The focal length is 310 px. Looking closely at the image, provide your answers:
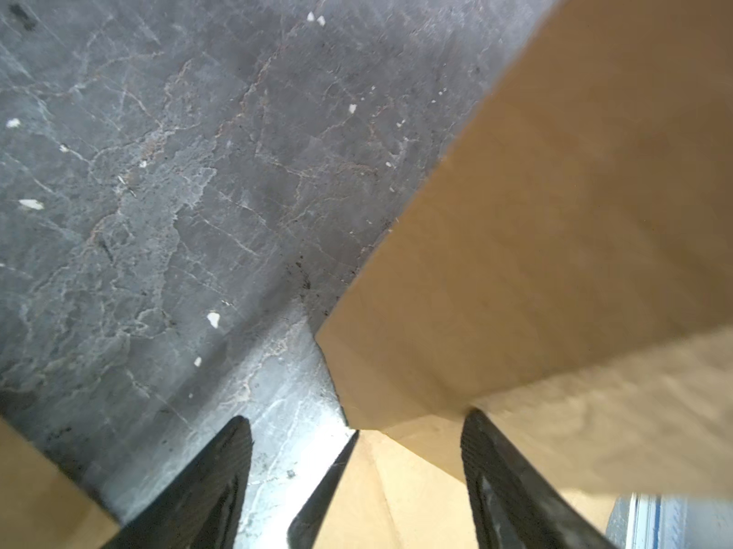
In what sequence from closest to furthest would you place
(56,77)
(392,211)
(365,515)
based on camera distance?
(56,77)
(365,515)
(392,211)

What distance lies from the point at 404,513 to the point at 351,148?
190 mm

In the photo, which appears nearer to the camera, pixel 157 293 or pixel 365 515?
pixel 157 293

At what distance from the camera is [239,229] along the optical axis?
0.451 feet

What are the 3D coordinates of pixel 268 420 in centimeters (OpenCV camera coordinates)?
(-4.3, 5.9, 13.6)

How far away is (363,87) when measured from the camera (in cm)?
19.2

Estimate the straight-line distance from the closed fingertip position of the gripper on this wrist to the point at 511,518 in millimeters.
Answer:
43

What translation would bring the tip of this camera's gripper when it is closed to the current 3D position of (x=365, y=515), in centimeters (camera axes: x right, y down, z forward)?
(0.3, 6.3, 5.8)

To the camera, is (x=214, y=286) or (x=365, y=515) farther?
(x=365, y=515)

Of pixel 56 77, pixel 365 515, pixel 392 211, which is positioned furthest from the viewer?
pixel 392 211

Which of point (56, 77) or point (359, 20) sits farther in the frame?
point (359, 20)

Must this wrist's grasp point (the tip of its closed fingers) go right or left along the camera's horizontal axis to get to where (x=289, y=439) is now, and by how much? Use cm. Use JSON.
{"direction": "left", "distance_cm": 3.1}

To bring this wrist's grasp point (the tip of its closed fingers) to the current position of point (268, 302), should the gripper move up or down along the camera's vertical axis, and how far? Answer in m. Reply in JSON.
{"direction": "up", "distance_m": 0.035}

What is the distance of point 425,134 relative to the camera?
220mm

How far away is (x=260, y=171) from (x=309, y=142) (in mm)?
34

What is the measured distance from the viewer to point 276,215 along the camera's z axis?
0.148 meters

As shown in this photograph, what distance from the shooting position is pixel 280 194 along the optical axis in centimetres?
15.1

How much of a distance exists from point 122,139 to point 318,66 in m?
0.110

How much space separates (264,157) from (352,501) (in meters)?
0.161

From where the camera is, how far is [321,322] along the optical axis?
0.511 ft

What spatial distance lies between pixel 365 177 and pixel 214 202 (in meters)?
0.087

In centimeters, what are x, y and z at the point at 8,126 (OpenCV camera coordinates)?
(-12.1, -4.7, 9.8)

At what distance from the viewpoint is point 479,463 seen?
8.8cm

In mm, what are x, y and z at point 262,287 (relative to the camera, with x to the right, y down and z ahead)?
(-48, 5, 140)

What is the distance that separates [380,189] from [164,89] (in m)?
0.117

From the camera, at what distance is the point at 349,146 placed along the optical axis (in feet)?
0.588

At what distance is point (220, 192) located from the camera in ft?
0.442
